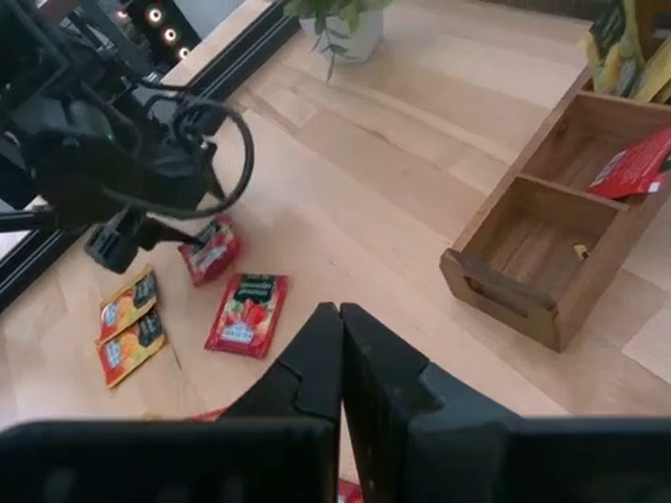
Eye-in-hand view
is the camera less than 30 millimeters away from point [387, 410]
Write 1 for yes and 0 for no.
0
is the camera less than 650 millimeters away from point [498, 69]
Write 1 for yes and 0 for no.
1
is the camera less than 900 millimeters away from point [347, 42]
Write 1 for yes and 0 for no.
1
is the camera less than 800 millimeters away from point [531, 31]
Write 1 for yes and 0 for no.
1
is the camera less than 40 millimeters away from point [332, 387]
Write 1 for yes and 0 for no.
0
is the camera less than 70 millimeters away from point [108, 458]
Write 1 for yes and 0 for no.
1
